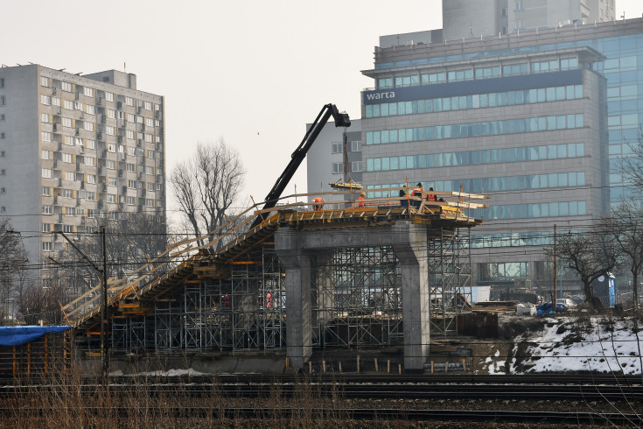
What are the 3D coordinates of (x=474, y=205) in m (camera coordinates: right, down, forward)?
(8.66, -0.52, 51.16)

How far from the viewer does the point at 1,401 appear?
35031 millimetres

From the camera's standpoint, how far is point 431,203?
47531 mm

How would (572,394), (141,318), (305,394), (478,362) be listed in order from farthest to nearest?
(141,318) > (478,362) > (572,394) > (305,394)

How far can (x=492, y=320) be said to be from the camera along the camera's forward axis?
5241cm

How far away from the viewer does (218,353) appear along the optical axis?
51.8 m

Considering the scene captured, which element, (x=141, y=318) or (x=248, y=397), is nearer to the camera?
(x=248, y=397)

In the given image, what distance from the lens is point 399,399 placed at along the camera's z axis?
32.7 meters

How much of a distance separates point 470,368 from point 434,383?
25.0ft

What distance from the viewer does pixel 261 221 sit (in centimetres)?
5116

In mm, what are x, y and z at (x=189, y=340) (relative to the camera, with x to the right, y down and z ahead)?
(-8039, 7640, 55062)

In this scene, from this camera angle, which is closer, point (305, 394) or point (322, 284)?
point (305, 394)

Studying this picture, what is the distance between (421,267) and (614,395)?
1860 cm

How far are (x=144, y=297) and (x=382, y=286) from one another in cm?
1383

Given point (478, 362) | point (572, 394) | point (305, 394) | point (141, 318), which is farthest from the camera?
point (141, 318)

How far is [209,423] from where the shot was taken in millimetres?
24766

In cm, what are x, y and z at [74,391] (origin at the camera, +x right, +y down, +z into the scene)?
(-743, 534, 2725)

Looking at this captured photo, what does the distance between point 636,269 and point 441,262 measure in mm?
15603

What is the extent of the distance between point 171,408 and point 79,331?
27675 millimetres

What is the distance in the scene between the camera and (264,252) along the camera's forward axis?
51281mm

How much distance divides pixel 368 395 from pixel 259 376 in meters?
13.2

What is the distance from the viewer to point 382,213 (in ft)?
155

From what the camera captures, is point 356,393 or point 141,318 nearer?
point 356,393
